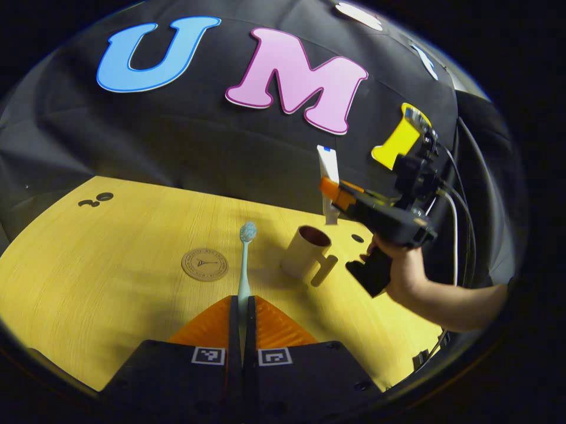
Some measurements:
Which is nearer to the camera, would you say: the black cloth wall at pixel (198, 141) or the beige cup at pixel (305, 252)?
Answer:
the beige cup
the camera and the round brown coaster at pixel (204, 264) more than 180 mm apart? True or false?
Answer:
true
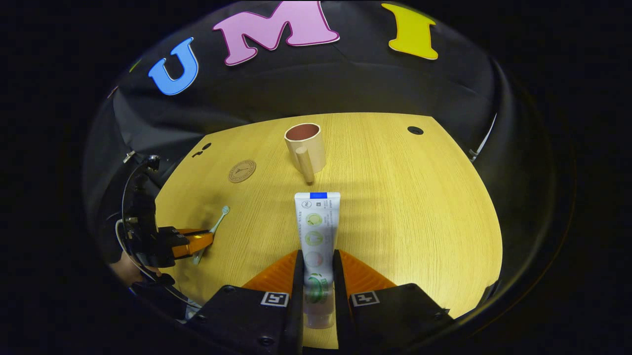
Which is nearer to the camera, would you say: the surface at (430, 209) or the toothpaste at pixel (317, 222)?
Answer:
the toothpaste at pixel (317, 222)
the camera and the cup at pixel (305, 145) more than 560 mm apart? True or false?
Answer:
false
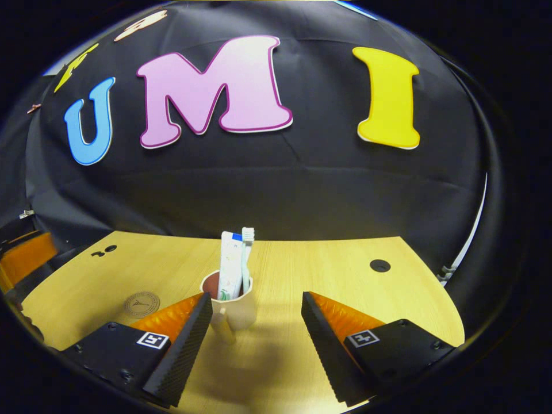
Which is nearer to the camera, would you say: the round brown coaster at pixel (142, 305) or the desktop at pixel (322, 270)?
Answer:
the round brown coaster
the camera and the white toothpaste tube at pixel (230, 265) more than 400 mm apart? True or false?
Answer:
false
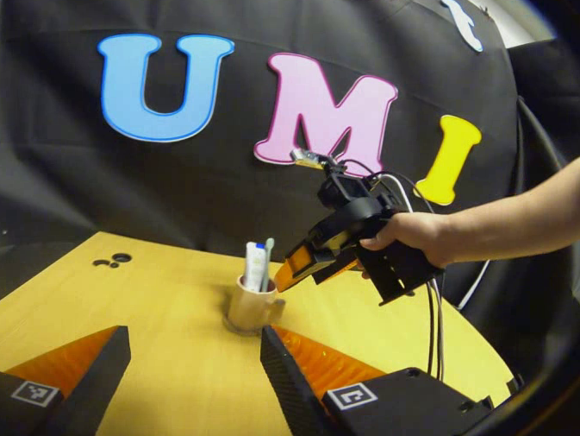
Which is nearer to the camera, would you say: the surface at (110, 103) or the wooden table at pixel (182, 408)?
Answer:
the wooden table at pixel (182, 408)
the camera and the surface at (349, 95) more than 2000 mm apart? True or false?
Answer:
false
